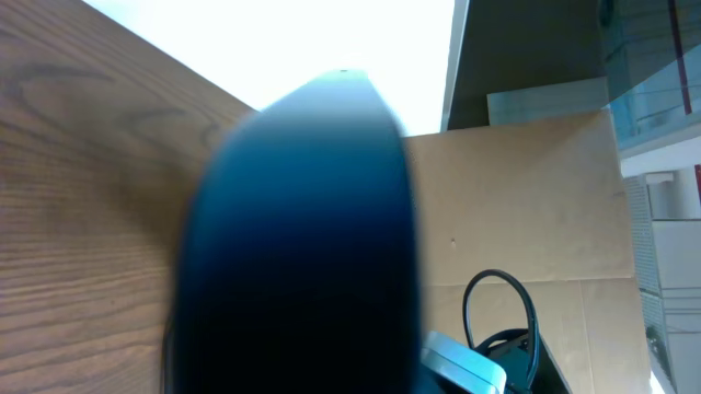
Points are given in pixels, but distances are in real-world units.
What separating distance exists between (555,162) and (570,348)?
17.95 inches

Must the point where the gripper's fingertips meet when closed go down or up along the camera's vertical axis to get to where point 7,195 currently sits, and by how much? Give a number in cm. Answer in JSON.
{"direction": "up", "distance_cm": 3.5}

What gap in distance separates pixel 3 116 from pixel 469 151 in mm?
870

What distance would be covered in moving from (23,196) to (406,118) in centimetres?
70.8

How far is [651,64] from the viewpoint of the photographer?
272.5cm

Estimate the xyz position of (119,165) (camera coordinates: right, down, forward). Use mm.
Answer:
(-240, -32, 363)

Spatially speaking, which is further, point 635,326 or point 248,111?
point 635,326

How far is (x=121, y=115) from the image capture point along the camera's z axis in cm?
37.0

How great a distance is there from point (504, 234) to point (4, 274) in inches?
35.60

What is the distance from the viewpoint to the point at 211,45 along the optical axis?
446mm

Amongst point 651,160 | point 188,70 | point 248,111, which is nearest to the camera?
point 188,70

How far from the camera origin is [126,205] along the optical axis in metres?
0.366

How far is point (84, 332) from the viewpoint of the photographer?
0.309 meters

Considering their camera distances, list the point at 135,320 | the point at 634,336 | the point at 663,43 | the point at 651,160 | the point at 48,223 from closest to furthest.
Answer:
1. the point at 48,223
2. the point at 135,320
3. the point at 634,336
4. the point at 663,43
5. the point at 651,160

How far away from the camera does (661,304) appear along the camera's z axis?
117.98 inches

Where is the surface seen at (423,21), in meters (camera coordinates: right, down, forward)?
(0.088, -0.223, 0.448)

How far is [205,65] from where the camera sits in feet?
1.618

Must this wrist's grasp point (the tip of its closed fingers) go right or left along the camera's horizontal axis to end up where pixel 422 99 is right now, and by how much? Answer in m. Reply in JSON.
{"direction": "right", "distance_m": 0.140}

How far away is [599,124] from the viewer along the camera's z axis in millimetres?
870

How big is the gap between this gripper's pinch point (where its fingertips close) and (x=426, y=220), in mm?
869

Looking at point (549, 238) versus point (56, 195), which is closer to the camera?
point (56, 195)

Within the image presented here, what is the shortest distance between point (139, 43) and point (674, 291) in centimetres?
398.2

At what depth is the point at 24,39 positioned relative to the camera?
0.930ft

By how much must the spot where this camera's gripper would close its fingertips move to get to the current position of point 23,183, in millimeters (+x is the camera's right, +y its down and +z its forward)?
(-255, -44, 178)

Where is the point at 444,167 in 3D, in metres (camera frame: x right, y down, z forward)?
(0.238, -0.077, 0.937)

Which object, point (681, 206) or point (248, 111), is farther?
point (681, 206)

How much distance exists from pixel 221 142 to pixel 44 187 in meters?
0.281
